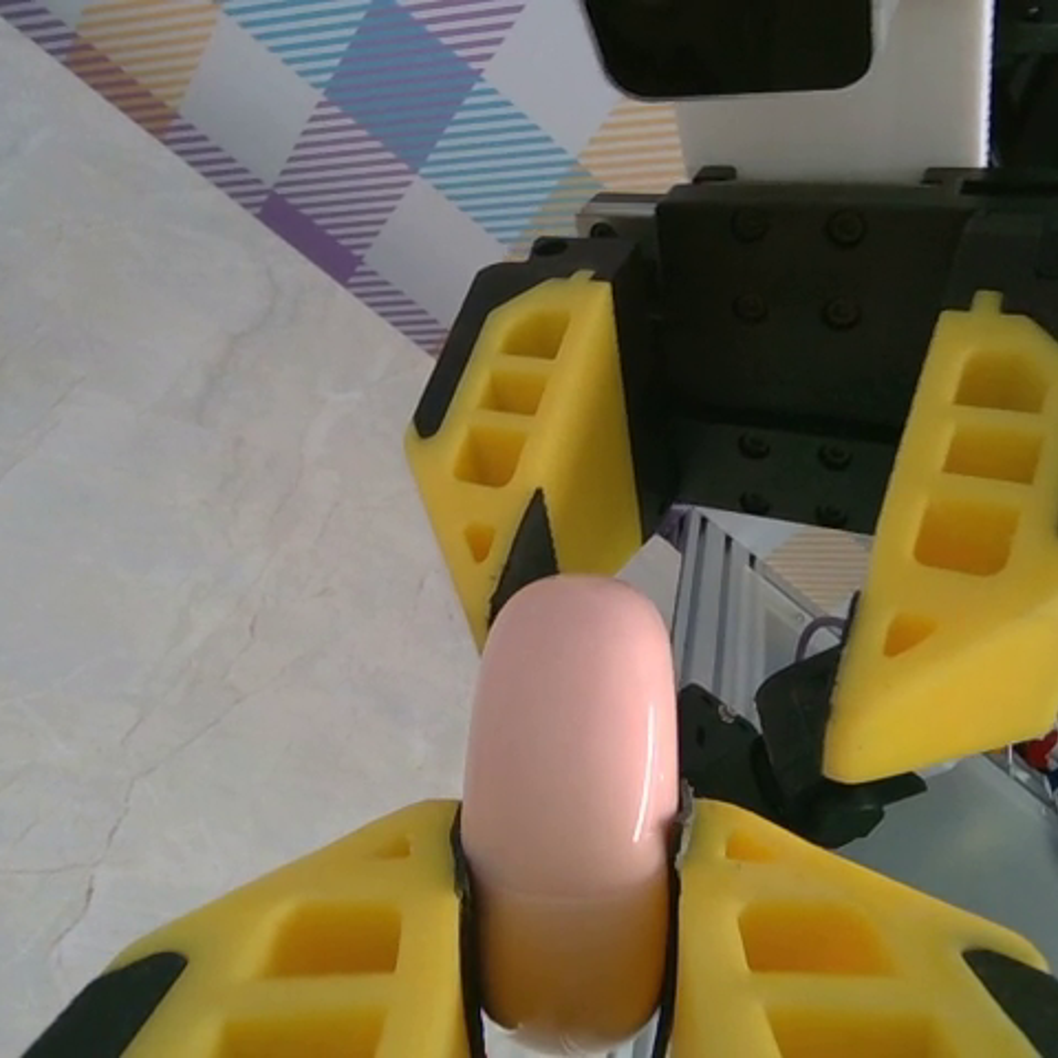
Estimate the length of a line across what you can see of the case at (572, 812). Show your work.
True size ≈ 1.9 cm
Edge pixels: (461, 812), (677, 812)
Size in the image = 677 − 461 = 216 px
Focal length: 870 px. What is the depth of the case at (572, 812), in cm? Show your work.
Distance from the camera = focal length × true size / size in the image = 870 × 1.9 / 216 = 7.7 cm
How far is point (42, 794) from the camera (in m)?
0.319
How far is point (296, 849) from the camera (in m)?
0.367
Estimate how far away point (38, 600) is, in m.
0.361
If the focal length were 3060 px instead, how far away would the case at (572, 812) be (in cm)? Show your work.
Distance from the camera = focal length × true size / size in the image = 3060 × 1.9 / 216 = 26.9 cm
